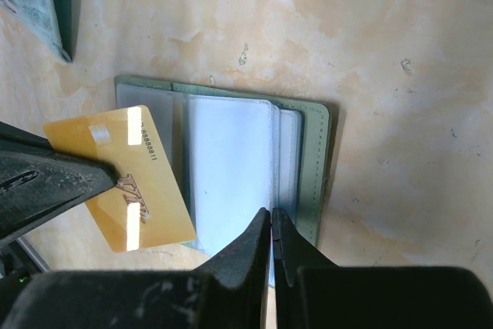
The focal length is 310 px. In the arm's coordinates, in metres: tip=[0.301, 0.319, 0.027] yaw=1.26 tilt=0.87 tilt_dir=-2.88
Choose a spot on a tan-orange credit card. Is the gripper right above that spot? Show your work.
Tan-orange credit card: pixel (140, 214)
Spot straight below the gripper: (285, 207)
Offset right in the picture ≈ -0.078 m
Offset up in the picture ≈ -0.009 m
Picture right, in the arm's axes = (cos(yaw), sin(yaw)) = (cos(1.26), sin(1.26)) = (0.306, 0.952)
Picture up, in the arm's axes = (-sin(yaw), cos(yaw)) = (-0.952, 0.306)
Move = offset right * picture right + offset up * picture up = -0.078 * (0.306, 0.952) + (-0.009) * (-0.952, 0.306) = (-0.015, -0.077) m
Goal = tip + move = (0.301, 0.319) + (-0.015, -0.077) = (0.286, 0.242) m
Distance to move = sqrt((-0.015)^2 + (-0.077)^2) = 0.078 m
Lined up (within 0.02 m)? 0.078 >= 0.02, so no
